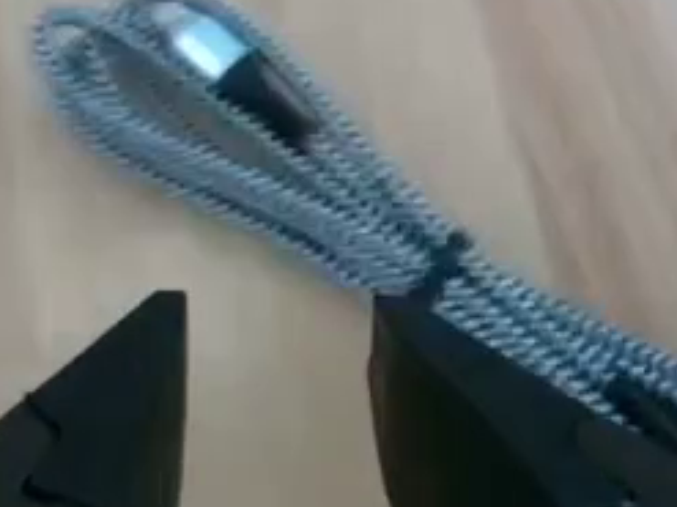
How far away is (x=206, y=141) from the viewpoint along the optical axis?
156 mm

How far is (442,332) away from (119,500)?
0.04 m

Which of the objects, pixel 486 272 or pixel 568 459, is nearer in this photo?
pixel 568 459

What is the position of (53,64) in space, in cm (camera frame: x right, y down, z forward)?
(-5.3, -3.5, 15.7)

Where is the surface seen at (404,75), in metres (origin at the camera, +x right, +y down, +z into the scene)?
(0.011, -0.033, 0.164)

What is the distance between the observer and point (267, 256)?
161 mm

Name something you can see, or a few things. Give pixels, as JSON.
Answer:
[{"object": "braided USB cable", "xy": [363, 217]}]

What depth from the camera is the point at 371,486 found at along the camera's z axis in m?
0.16

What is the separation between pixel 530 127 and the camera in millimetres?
163

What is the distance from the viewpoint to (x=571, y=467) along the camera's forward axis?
2.74 inches

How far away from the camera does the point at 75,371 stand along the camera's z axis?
7.9cm

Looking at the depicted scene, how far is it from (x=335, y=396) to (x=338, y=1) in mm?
72

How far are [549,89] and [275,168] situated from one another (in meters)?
0.05

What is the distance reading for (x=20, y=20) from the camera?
165mm

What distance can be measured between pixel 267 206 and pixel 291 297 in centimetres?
1.8

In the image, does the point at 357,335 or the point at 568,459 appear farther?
the point at 357,335

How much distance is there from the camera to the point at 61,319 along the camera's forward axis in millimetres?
159
